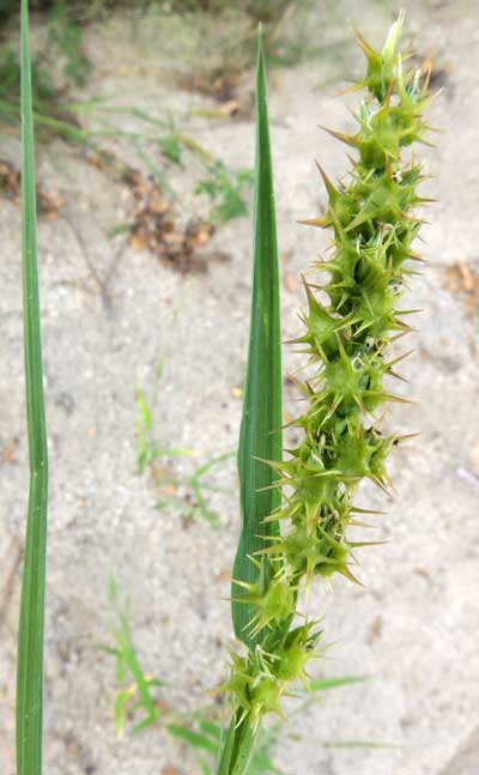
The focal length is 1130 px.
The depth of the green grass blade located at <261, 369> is 13.6 centimetres.
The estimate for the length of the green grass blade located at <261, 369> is 7.2 centimetres.
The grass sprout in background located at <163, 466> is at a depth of 24.6 centimetres.
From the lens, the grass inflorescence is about 11.6 centimetres away.
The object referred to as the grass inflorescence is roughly 8.0 centimetres long.
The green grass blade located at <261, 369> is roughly 0.4 centimetres across.
